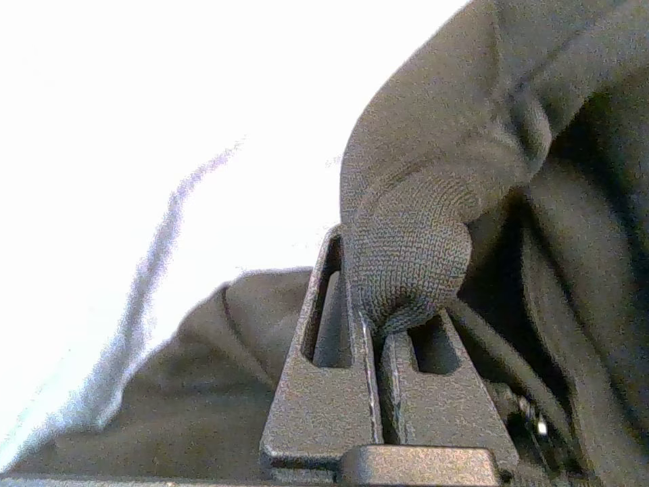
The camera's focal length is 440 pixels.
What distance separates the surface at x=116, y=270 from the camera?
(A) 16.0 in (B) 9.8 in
(B)
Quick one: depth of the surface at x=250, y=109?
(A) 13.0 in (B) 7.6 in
(A)
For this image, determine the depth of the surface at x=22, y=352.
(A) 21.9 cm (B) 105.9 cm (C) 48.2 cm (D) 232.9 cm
(A)
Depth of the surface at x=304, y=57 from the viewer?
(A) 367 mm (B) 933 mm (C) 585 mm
(A)
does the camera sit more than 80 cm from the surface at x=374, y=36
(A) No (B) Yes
(A)
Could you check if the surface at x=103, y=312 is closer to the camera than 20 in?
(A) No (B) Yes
(B)
